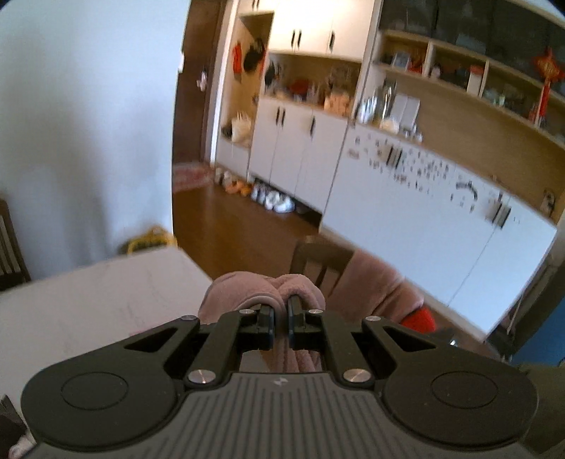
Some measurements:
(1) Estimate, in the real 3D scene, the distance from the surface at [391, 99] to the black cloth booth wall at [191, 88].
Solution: I can't see the black cloth booth wall here.
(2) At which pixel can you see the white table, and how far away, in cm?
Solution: [88, 297], 40.7 centimetres
